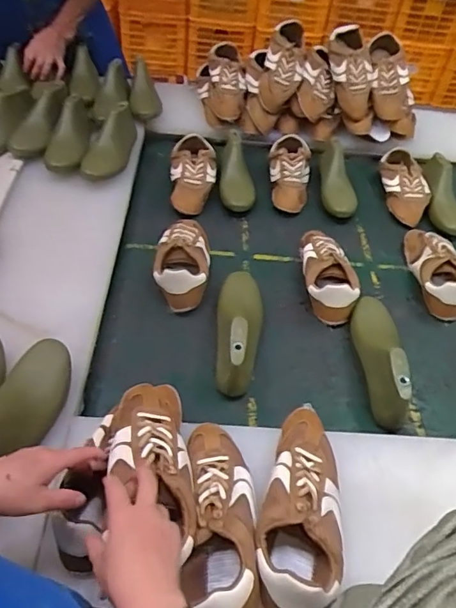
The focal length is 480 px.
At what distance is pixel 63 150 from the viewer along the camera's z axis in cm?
100.7

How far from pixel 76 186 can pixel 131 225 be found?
0.138m

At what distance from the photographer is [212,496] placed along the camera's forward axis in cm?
58.5

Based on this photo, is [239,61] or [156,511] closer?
[156,511]

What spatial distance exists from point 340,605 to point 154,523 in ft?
0.779

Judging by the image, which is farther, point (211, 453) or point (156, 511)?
point (211, 453)

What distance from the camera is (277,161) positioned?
1138mm

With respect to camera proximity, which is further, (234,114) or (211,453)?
(234,114)

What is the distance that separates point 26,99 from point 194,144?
38.8cm

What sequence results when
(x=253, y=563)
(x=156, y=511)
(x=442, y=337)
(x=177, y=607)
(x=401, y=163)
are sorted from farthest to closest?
(x=401, y=163), (x=442, y=337), (x=253, y=563), (x=156, y=511), (x=177, y=607)

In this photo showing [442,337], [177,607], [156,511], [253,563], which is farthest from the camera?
[442,337]

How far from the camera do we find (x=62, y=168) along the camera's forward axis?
100.6cm

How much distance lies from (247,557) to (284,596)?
0.169ft

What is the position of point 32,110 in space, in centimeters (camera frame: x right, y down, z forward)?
(-44.9, -44.4, 110.7)

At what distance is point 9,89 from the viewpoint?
1074 mm

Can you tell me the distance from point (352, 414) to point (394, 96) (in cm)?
89.9

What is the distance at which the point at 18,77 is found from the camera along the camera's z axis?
1.153 metres

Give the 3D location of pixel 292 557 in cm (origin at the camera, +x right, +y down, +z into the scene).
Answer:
(7.6, 30.1, 57.4)

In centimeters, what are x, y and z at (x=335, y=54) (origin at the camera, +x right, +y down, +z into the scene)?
(26.9, -62.4, 120.9)

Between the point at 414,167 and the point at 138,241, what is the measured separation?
2.337 feet

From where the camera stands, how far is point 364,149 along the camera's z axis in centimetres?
128.4

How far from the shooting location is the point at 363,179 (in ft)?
4.018

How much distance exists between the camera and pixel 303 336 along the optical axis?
2.910 feet
